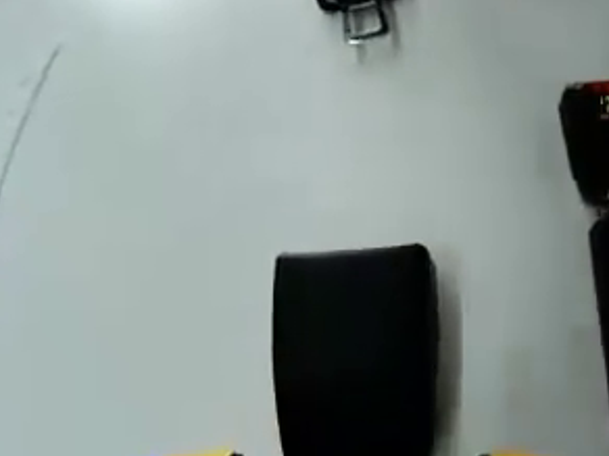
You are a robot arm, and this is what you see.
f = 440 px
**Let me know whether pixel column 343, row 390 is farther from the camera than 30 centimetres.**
no

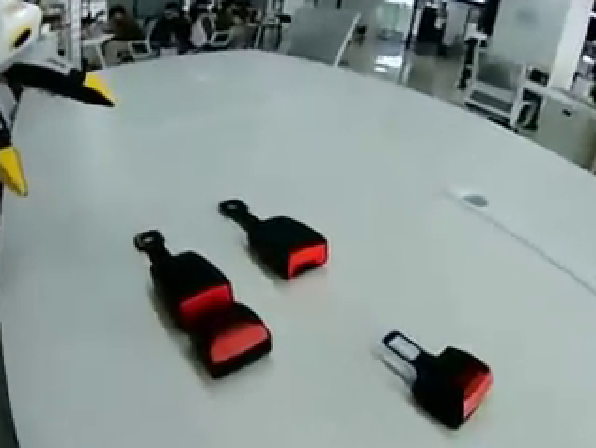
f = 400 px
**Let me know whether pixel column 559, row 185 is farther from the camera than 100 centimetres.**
no

